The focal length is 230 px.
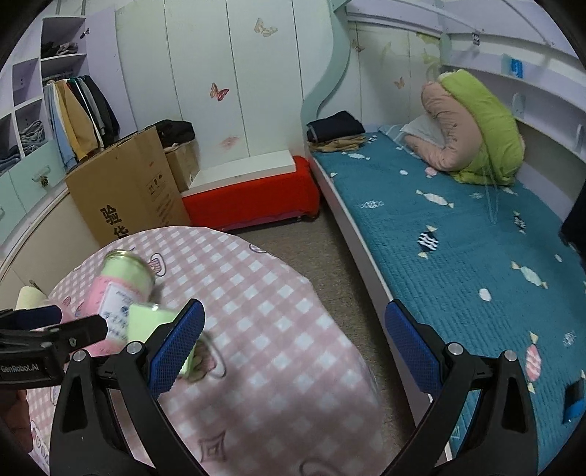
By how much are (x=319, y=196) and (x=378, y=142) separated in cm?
52.8

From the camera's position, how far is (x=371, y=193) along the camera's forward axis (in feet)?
2.759

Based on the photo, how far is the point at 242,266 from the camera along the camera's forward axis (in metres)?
0.238

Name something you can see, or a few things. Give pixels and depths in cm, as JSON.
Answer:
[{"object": "tall cup", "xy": [122, 283], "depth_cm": 16.1}, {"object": "blue cover", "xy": [457, 249], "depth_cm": 56.1}]

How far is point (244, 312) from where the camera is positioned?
0.194 meters

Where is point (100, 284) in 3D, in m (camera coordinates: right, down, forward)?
(-0.175, 0.041, 0.148)

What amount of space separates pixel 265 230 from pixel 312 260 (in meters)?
0.397

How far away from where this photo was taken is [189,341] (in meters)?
0.088

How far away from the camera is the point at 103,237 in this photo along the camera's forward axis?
0.845m

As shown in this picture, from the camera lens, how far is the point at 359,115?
1.345 metres

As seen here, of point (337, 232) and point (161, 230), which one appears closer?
point (161, 230)

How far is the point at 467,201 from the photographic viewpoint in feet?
2.416

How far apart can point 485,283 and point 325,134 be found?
1.057m

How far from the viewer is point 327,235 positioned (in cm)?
131.8

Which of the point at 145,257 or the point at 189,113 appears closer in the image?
the point at 145,257

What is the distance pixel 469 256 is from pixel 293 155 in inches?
49.69

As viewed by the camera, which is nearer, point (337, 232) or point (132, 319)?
point (132, 319)

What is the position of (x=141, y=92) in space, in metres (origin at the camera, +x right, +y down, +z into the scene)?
(-0.985, -0.952, 0.996)
